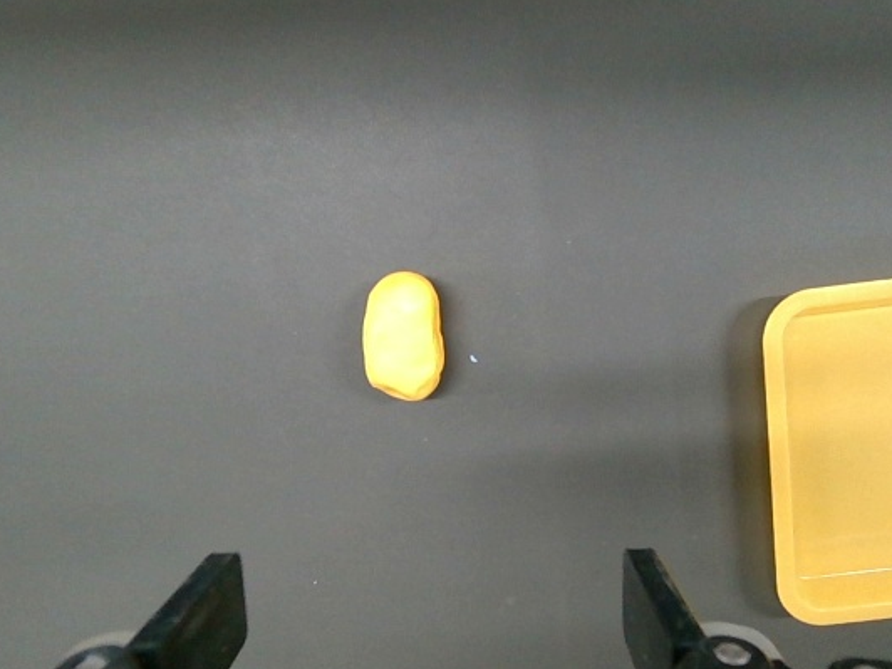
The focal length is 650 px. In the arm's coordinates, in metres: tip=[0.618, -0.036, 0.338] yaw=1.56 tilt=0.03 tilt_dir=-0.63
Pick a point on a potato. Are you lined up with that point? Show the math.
Potato: at (401, 319)
Going straight down, the gripper lands at: (470, 380)
Gap right in the picture ≈ -0.046 m
Gap up in the picture ≈ 0.051 m
Picture right, in the arm's axes = (cos(yaw), sin(yaw)) = (cos(1.56), sin(1.56)) = (0.011, 1.000)
Picture up, in the arm's axes = (-sin(yaw), cos(yaw)) = (-1.000, 0.011)
Move = gap right × picture right + gap up × picture up = -0.046 × (0.011, 1.000) + 0.051 × (-1.000, 0.011) = (-0.052, -0.045) m
Target = tip + move = (0.618, -0.036) + (-0.052, -0.045) = (0.566, -0.081) m
Distance to move = √((-0.052)² + (-0.045)²) = 0.069 m
Lined up (within 0.02 m)? 0.069 ≥ 0.02, so no
